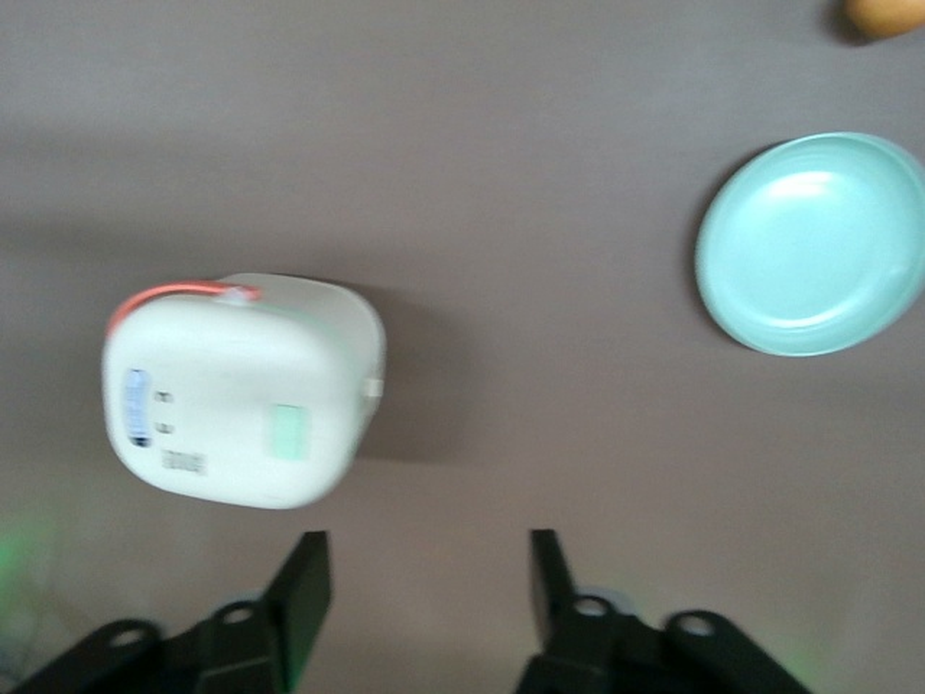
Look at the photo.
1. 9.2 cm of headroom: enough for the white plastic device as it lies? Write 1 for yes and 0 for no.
0
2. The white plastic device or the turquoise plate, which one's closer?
the white plastic device
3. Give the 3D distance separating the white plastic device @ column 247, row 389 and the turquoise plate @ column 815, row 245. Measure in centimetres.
50.4 cm
